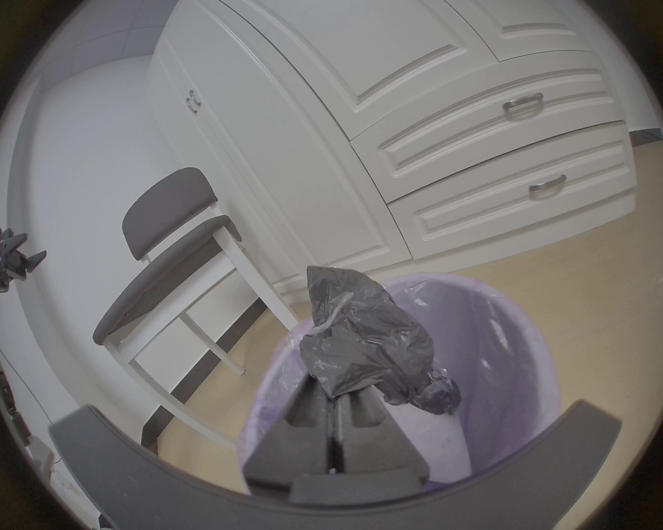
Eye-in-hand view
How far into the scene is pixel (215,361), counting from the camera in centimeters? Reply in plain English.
The range from the camera to pixel (215,361) is 83.1 centimeters.

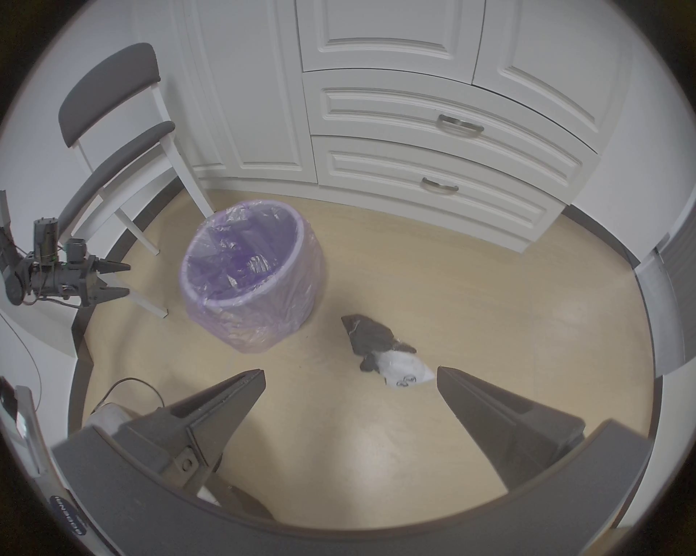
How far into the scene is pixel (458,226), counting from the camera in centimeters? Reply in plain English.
The range from the camera to pixel (458,226) is 57.6 centimeters.

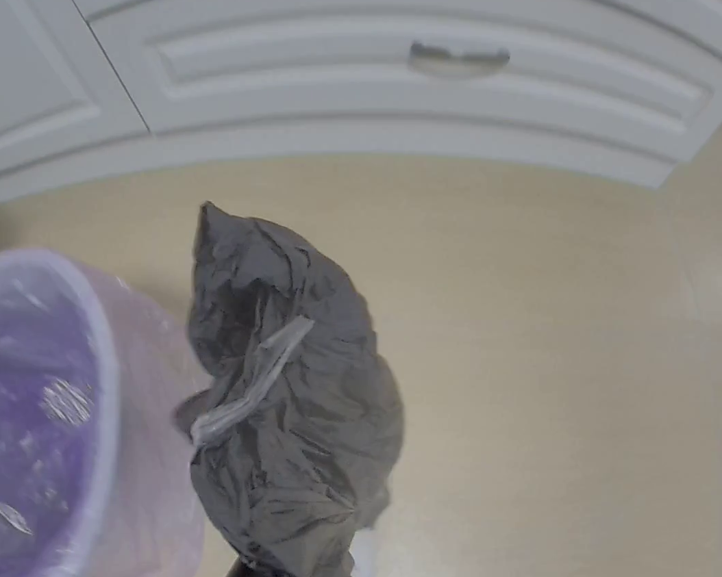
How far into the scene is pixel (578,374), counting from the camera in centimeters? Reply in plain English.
The range from the camera to pixel (578,374) is 38.8 centimeters.

